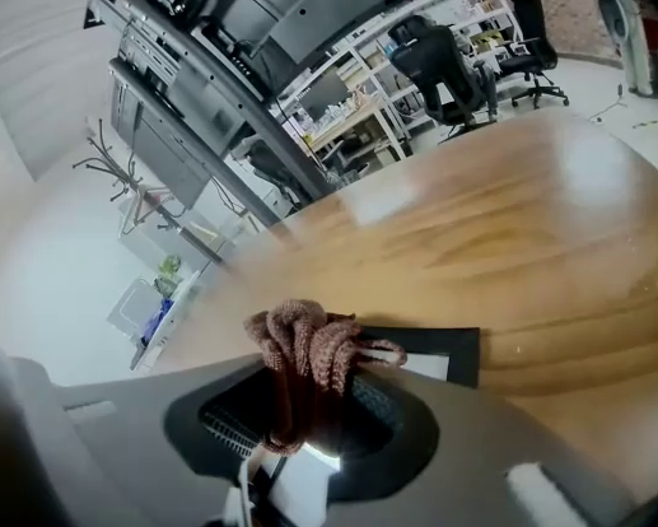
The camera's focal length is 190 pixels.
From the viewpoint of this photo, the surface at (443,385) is 6.6 cm away.
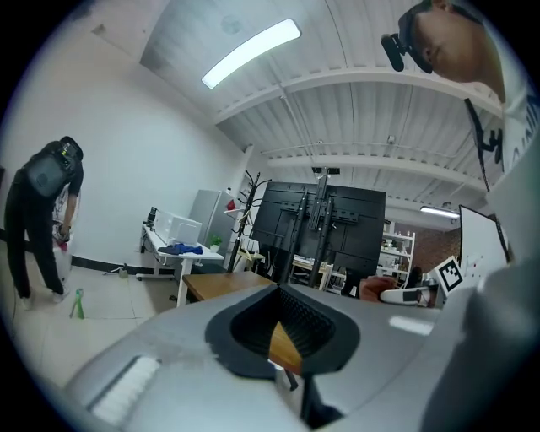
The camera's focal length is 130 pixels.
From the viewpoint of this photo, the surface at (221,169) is 224.2 cm away.
